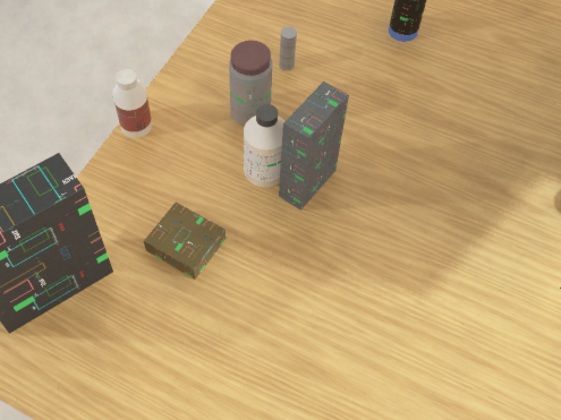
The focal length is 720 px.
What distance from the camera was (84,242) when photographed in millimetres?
903

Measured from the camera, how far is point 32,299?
0.92m

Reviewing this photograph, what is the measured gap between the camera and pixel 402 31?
1235 mm

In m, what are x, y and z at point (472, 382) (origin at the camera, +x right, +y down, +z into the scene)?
(0.242, 0.219, 0.939)

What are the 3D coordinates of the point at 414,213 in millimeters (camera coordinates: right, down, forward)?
(193, 5, 1072)

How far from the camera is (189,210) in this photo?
3.371 ft

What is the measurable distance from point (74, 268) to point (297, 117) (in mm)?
352

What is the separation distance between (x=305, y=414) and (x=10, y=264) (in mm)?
406

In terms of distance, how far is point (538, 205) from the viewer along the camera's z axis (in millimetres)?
1086

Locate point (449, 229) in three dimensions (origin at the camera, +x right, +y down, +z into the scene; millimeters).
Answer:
(240, 28, 1059)

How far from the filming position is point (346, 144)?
1135 millimetres

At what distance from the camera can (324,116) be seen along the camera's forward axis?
3.086 feet

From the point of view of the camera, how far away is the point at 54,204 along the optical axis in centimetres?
80.9

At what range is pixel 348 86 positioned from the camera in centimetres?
119.8
